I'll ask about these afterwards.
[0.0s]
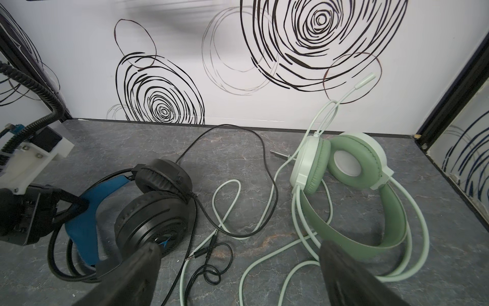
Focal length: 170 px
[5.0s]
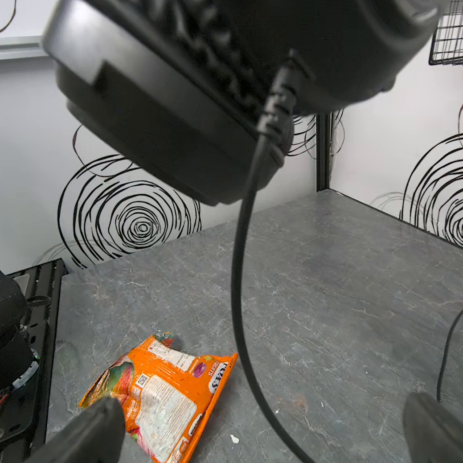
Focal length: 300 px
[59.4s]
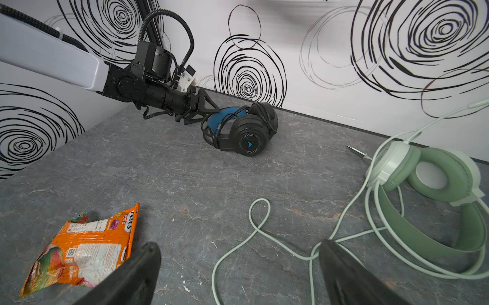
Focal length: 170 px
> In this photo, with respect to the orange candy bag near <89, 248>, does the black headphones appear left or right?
right
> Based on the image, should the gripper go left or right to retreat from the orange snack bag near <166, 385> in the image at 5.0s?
right
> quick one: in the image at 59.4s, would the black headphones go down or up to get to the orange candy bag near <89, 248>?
down
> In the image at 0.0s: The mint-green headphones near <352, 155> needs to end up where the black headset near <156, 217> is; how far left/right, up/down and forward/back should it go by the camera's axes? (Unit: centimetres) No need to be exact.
31 cm to the left, 8 cm down, 8 cm back
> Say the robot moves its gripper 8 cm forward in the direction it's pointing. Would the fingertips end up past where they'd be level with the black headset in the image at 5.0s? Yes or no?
yes
